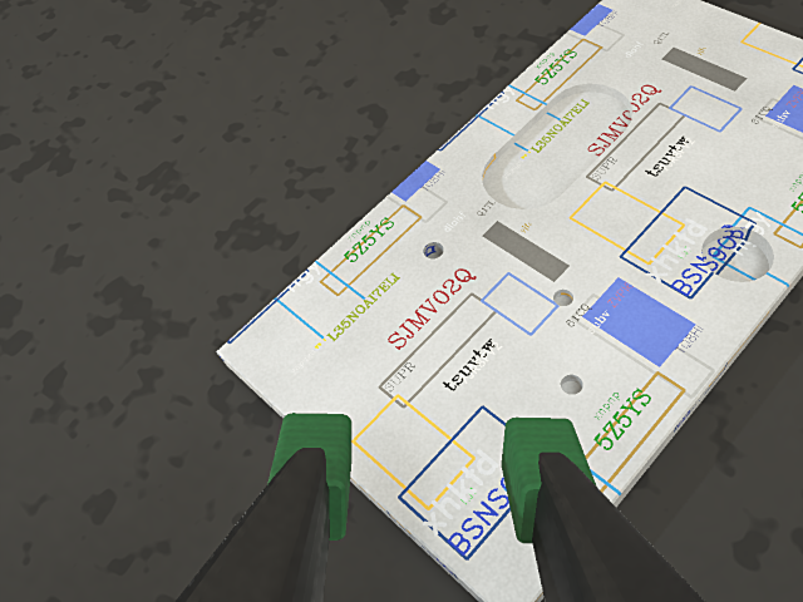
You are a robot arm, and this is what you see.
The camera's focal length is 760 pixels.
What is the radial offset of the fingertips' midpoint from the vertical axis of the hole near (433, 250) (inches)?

2.9

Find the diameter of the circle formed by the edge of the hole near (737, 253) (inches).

0.6

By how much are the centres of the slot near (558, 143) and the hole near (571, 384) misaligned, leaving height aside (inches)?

2.9

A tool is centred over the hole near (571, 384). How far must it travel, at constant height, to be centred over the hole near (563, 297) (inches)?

0.9

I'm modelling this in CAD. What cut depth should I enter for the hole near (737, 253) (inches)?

0.2

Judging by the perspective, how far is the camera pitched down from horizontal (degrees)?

57

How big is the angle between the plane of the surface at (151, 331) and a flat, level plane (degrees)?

0

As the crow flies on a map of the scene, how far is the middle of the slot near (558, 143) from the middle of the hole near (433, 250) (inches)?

1.9

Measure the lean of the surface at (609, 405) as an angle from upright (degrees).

90

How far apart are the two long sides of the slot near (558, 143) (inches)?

0.9

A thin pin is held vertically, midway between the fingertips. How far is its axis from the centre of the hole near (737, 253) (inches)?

3.7

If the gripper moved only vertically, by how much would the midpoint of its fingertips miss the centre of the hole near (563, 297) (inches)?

2.5

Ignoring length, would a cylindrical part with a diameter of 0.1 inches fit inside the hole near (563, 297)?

Yes.

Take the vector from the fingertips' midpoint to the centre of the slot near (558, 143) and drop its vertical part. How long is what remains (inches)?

4.4

